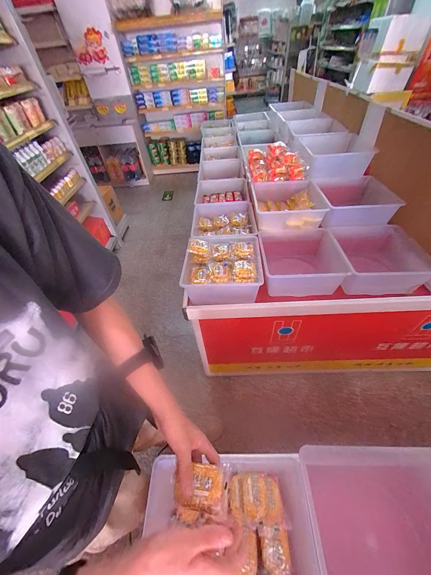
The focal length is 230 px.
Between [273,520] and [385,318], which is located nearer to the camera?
[273,520]

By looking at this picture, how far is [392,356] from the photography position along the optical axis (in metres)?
1.21

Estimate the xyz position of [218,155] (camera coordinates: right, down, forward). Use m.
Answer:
(0.025, -0.999, 1.716)

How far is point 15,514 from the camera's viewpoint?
22.4 cm

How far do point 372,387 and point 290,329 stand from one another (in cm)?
77.0

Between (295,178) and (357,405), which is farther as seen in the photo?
(357,405)

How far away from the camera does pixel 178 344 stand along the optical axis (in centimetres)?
158.4

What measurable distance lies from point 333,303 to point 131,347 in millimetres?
744

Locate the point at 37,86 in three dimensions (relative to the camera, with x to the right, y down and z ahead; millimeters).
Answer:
(-1063, -1200, 1355)

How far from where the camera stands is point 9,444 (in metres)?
0.23

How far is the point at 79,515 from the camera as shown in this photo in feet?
1.07

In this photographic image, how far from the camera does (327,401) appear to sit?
1.28 metres

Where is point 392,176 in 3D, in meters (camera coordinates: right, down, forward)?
(0.811, -0.510, 1.038)

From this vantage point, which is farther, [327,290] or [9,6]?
[9,6]

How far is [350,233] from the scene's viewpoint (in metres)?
1.01

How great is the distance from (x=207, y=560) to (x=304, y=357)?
104.9 centimetres

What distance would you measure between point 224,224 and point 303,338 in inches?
26.60

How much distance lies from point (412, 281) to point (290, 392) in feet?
2.82

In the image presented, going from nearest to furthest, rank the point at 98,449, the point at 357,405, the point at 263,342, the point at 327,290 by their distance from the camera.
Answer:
1. the point at 98,449
2. the point at 327,290
3. the point at 263,342
4. the point at 357,405

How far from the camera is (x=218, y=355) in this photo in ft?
3.96

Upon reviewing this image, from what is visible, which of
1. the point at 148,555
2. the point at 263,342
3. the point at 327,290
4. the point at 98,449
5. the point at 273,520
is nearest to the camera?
the point at 148,555

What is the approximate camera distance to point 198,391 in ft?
4.52

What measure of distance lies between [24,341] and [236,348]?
998mm
